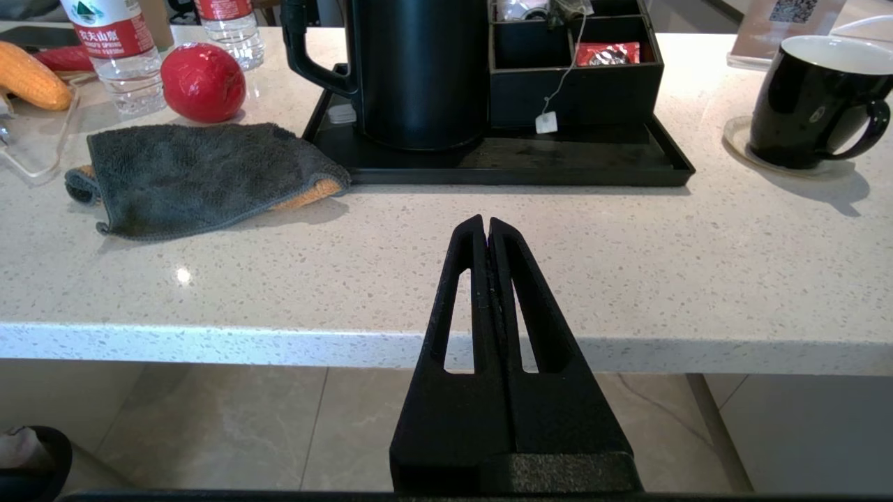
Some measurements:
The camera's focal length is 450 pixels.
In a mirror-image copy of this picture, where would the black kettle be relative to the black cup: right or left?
right
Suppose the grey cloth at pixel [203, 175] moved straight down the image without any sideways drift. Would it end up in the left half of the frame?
yes
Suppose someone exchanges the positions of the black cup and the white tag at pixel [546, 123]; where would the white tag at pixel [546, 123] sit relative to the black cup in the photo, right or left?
right
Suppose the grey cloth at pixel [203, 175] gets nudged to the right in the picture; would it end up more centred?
yes
